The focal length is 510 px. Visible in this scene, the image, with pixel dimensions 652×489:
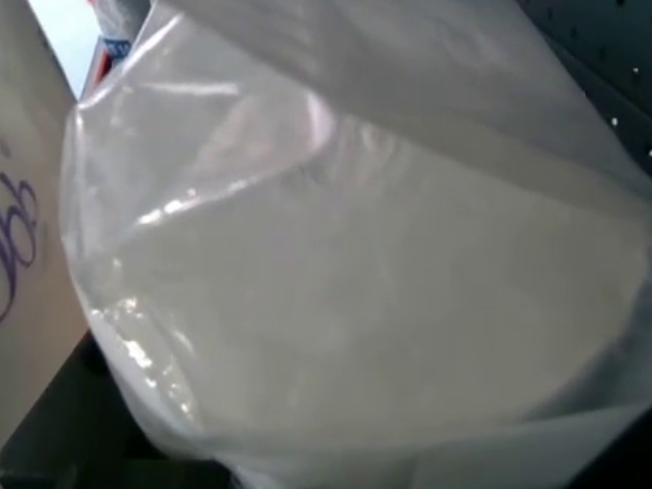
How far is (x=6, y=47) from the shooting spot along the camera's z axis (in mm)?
136

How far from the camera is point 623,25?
0.25 metres

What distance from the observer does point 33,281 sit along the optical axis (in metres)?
0.12

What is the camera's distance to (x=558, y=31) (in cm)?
29.6

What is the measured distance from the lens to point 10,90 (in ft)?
0.43

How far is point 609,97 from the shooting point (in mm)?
277
